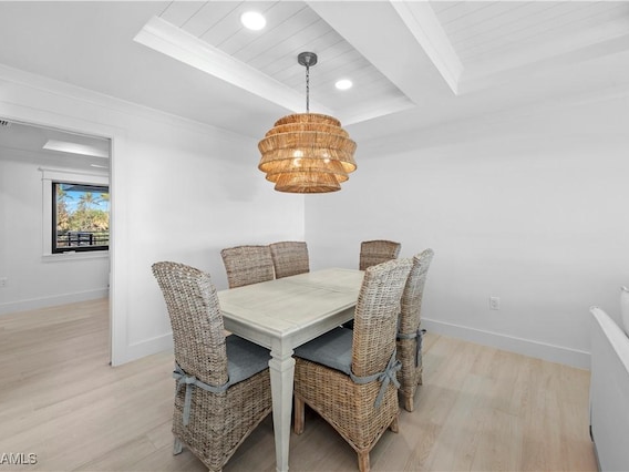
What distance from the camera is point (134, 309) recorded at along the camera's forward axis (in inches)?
111

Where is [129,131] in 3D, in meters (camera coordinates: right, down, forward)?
(-1.68, -0.95, 2.74)

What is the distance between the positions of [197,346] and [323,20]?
1.94 metres

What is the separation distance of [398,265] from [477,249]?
203 cm

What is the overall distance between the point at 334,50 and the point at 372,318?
186 centimetres

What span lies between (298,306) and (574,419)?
1900mm

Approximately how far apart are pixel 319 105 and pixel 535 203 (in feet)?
7.47

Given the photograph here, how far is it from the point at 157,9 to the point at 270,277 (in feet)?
6.87

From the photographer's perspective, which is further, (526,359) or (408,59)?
(526,359)

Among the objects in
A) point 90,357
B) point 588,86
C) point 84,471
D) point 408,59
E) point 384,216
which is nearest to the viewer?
point 84,471

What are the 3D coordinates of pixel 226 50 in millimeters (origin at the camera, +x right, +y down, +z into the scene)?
(-628, -1327, 2160)

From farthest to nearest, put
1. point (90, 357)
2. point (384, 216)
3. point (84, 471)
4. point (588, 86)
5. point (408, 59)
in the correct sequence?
point (384, 216)
point (90, 357)
point (588, 86)
point (408, 59)
point (84, 471)

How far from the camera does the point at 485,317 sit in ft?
10.0

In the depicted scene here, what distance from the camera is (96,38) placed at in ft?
5.83

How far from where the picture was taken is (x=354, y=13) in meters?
1.57

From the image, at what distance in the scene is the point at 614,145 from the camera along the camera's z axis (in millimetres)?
2462

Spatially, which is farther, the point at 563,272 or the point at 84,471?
the point at 563,272

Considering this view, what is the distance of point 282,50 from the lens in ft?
7.07

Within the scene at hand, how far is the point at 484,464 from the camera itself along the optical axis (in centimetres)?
158

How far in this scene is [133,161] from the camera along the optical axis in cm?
278

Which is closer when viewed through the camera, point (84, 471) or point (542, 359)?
point (84, 471)

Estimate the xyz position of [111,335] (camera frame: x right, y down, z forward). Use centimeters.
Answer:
(-179, 88, 267)

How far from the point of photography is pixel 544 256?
2.74m
